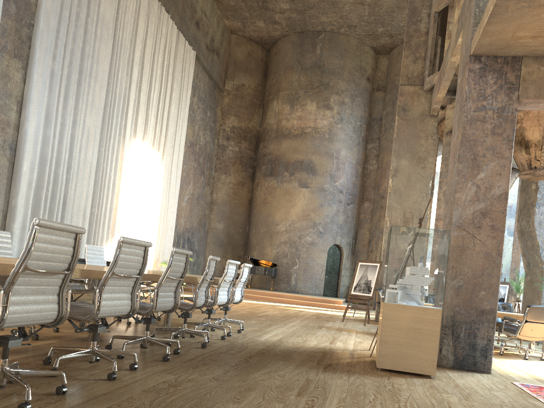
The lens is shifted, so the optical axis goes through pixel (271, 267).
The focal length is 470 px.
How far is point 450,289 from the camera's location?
5685 mm

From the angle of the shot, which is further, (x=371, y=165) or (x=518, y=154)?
(x=371, y=165)

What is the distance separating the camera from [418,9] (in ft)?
42.2

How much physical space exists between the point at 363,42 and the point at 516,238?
35.7 feet

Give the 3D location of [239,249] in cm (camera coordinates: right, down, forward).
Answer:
(-151, -79, 2154)

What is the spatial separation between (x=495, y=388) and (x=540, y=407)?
65cm

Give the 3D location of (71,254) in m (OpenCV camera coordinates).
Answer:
(-1.20, -0.08, 2.79)

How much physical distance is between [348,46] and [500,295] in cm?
1237

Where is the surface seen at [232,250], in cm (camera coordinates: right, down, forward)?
(-178, -76, 2127)

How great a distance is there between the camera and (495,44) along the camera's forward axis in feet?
17.9

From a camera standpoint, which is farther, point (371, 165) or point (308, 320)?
point (371, 165)

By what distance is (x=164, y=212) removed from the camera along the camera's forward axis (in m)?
15.8

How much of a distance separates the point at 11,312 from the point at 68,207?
912 cm

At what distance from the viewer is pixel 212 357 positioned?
15.2 ft

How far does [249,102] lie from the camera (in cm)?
2143

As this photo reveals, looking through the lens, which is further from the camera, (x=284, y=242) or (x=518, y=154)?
(x=284, y=242)

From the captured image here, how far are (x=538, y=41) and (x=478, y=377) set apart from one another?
386 cm

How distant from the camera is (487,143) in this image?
18.6 feet

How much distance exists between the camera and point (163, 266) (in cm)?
1618

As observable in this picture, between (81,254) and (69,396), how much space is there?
30.6ft

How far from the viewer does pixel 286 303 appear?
674 inches

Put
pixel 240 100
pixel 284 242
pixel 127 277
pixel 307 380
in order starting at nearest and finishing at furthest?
pixel 127 277 → pixel 307 380 → pixel 284 242 → pixel 240 100

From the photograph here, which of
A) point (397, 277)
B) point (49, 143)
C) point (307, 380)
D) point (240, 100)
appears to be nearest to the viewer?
point (307, 380)
